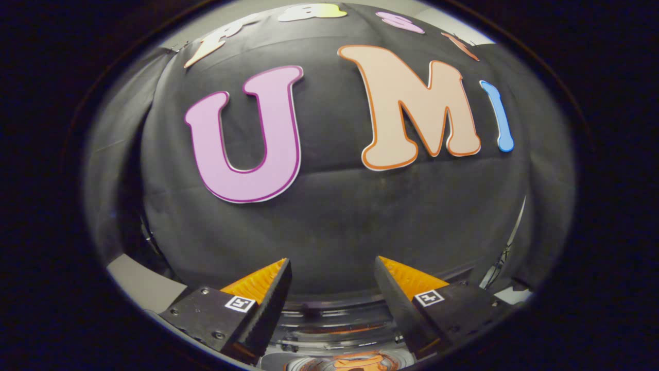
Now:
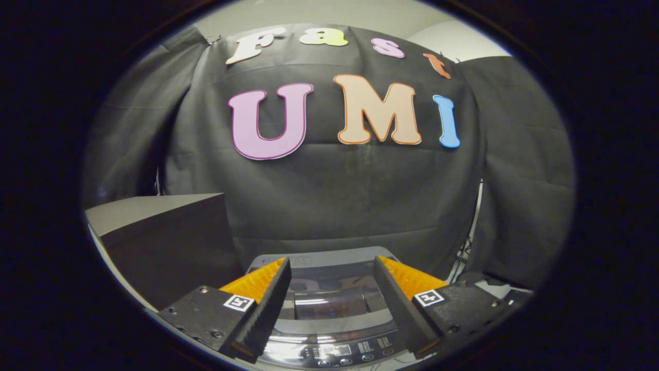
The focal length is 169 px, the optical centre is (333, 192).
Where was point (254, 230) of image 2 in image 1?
hidden
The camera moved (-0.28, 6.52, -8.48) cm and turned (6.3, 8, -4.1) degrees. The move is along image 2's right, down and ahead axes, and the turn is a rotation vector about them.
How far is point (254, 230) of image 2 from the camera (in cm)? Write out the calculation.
Same point in image 1: hidden, so can't triangulate
Depth ≈ 21.8 cm
